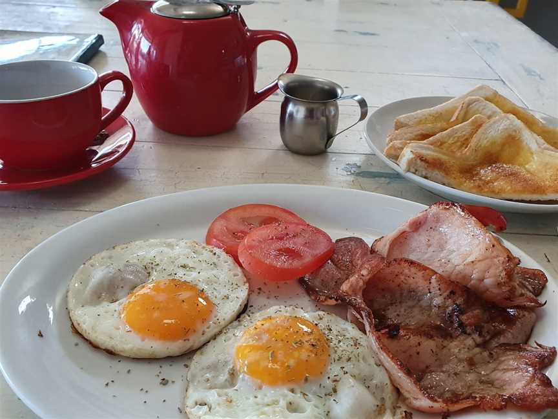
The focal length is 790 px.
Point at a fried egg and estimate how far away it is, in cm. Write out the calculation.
Position in the image: (155, 297)
Edge pixels: (68, 307), (247, 286)
Size in the image = sqrt((247 - 68)^2 + (307 - 286)^2) = 180 px
Actual size: about 9.5 cm
Depth = focal length * actual size / size in the image = 790 * 9.5 / 180 = 41.7 cm
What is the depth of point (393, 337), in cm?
39.2
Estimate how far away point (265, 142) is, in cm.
60.4
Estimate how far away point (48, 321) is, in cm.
40.1
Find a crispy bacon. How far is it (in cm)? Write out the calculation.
Position in the image: (465, 255)
Edge pixels: (400, 226), (540, 292)
Size in the image = sqrt((540 - 400)^2 + (292 - 226)^2) = 155 px
Actual size: about 8.3 cm
Depth = focal length * actual size / size in the image = 790 * 8.3 / 155 = 42.3 cm
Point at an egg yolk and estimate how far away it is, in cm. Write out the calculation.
Position in the image: (282, 351)
Edge pixels: (234, 353), (329, 349)
Size in the image = sqrt((329 - 234)^2 + (353 - 349)^2) = 95 px
Actual size: about 4.6 cm
Depth = focal length * actual size / size in the image = 790 * 4.6 / 95 = 38.3 cm
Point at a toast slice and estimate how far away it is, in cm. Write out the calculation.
Position in the image: (439, 127)
Edge pixels: (383, 152), (492, 104)
Size in the image = sqrt((492 - 383)^2 + (152 - 104)^2) = 119 px
Actual size: about 8.5 cm
Depth = focal length * actual size / size in the image = 790 * 8.5 / 119 = 56.4 cm
